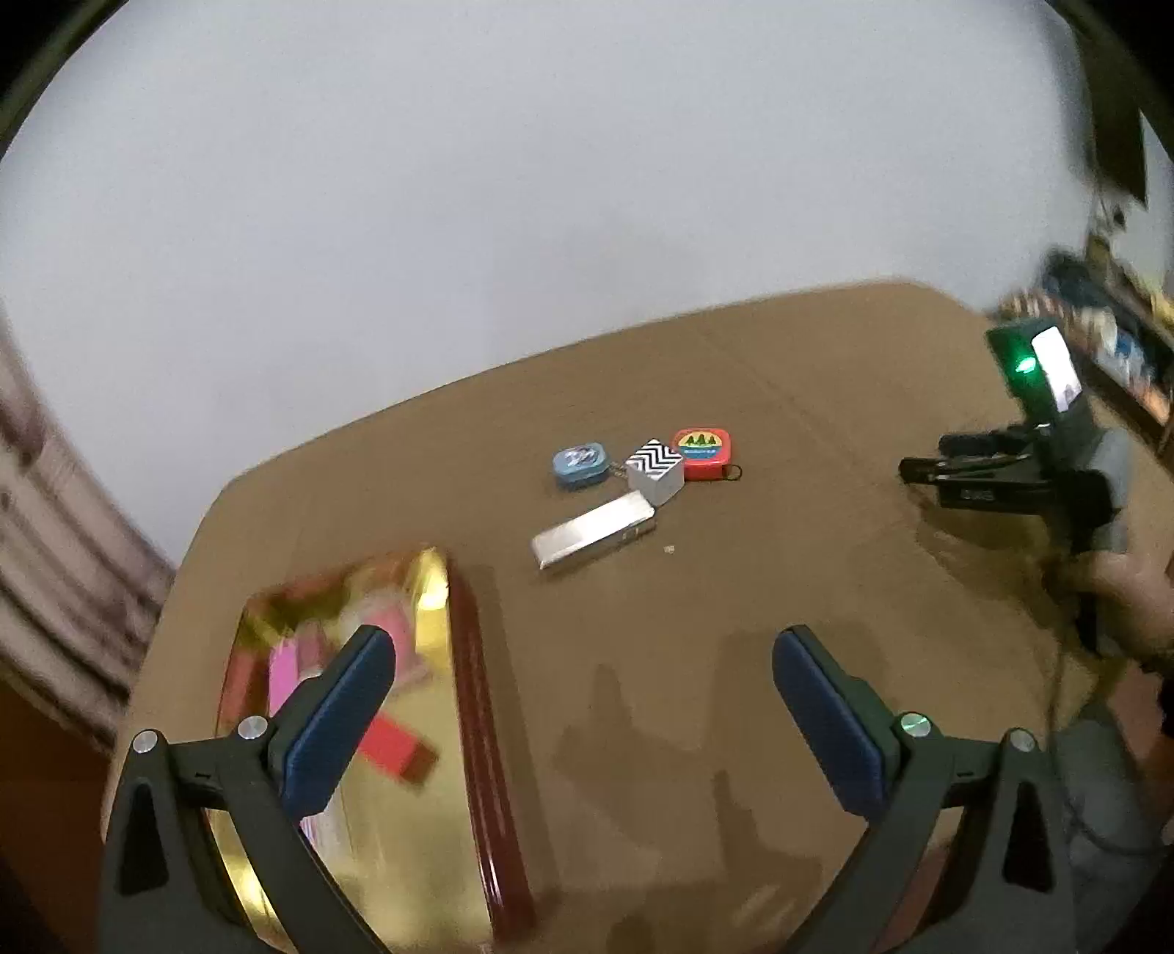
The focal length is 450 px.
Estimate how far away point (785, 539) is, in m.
0.30
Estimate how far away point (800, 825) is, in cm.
16.9
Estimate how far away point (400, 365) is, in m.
0.55
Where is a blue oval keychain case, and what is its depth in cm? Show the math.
Pixel: (582, 464)
Endpoints: (553, 473), (610, 459)
Size in pixels = √((610 − 553)² + (473 − 459)²) = 59 px
True size ≈ 4.8 cm
Distance from the camera = focal length × true size / size in pixels = 450 × 4.8 / 59 = 36.6 cm
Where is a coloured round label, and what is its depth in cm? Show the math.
Pixel: (703, 453)
Endpoints: (676, 445), (723, 445)
Size in pixels = 723 − 676 = 47 px
True size ≈ 3.7 cm
Distance from the camera = focal length × true size / size in pixels = 450 × 3.7 / 47 = 35.4 cm
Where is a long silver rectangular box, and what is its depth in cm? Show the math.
Pixel: (593, 529)
Endpoints: (535, 558), (651, 504)
Size in pixels = √((651 − 535)² + (558 − 504)²) = 128 px
True size ≈ 9.0 cm
Distance from the camera = focal length × true size / size in pixels = 450 × 9.0 / 128 = 31.6 cm
